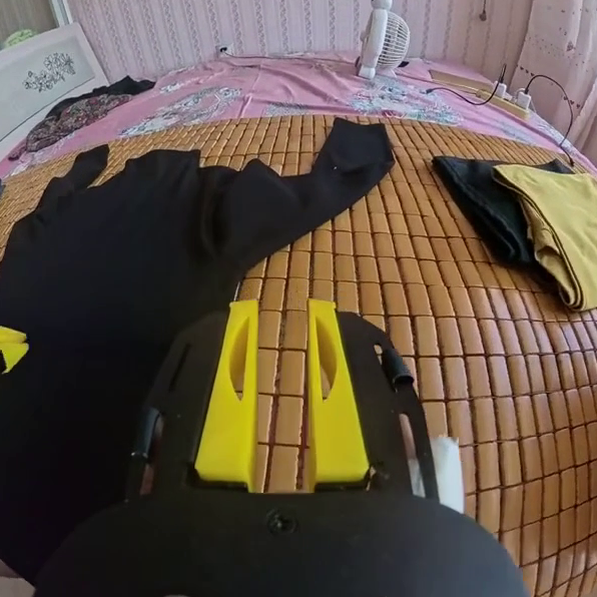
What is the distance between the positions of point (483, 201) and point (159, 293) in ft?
1.59

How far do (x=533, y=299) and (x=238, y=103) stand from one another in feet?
2.90

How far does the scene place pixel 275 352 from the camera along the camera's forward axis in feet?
0.92

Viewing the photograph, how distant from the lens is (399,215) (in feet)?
1.29

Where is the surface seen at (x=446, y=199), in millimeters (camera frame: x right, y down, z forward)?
(247, -164, 417)

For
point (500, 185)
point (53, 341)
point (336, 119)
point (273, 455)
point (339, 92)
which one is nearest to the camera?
point (273, 455)

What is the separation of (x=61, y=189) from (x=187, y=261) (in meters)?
0.42

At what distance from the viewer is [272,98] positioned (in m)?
0.73

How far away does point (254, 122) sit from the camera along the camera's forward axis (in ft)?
2.04

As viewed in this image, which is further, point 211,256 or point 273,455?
point 211,256

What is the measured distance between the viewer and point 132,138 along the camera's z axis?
66.6cm

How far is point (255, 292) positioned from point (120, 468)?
0.24m

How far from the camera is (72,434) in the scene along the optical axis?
226mm

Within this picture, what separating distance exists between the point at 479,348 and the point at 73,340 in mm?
488

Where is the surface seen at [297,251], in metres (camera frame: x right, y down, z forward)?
(-0.001, -0.060, 0.356)

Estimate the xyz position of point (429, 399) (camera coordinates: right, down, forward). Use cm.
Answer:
(12.6, 9.6, 24.4)

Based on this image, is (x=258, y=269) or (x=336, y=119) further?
(x=336, y=119)

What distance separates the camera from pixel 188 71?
3.900ft

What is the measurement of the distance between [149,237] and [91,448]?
29.3cm

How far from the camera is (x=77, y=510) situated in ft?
0.59

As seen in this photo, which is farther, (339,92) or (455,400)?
(339,92)

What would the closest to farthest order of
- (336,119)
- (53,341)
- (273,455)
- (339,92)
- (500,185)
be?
(273,455)
(53,341)
(500,185)
(336,119)
(339,92)

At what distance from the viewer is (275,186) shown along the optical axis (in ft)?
1.26
